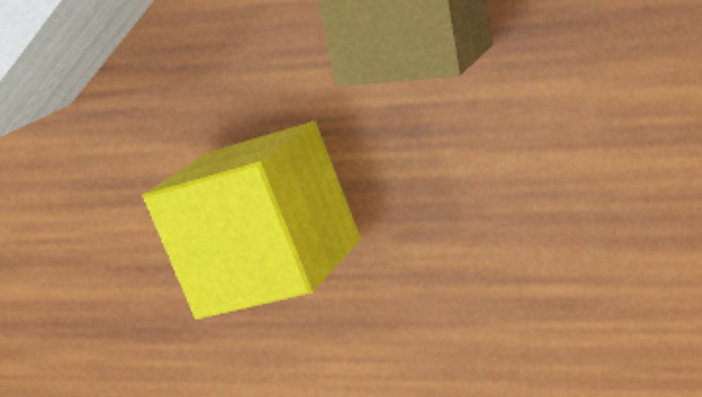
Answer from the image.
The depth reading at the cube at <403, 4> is 211 millimetres.
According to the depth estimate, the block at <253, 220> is 236 millimetres from the camera.
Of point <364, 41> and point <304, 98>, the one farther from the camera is point <304, 98>.
